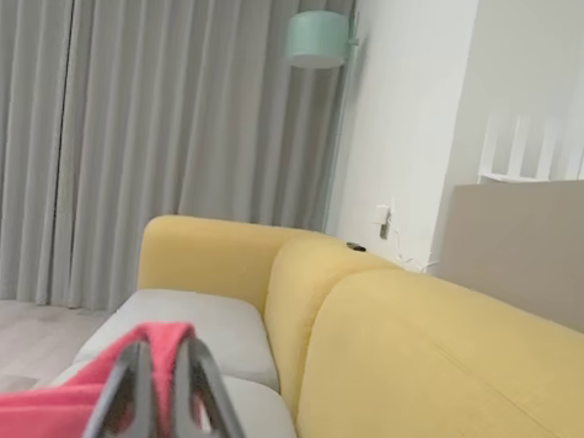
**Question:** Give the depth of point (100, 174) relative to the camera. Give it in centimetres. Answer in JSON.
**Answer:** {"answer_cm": 352.5}

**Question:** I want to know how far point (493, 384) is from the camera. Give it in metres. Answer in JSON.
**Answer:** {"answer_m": 0.628}

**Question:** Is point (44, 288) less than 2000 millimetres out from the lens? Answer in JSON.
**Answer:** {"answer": false}

